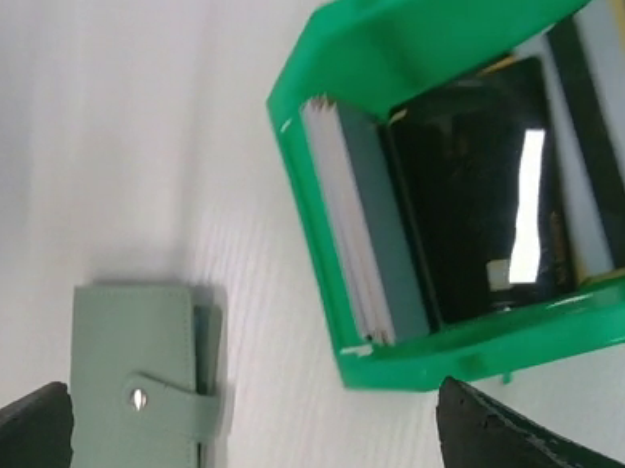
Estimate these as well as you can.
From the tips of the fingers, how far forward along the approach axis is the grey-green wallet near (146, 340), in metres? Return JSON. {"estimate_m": 0.100}
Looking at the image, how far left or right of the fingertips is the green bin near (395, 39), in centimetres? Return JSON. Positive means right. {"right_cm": 4.5}
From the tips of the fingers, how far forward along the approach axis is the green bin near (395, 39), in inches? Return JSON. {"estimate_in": 4.8}
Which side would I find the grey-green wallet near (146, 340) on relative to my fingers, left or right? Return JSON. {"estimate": "left"}
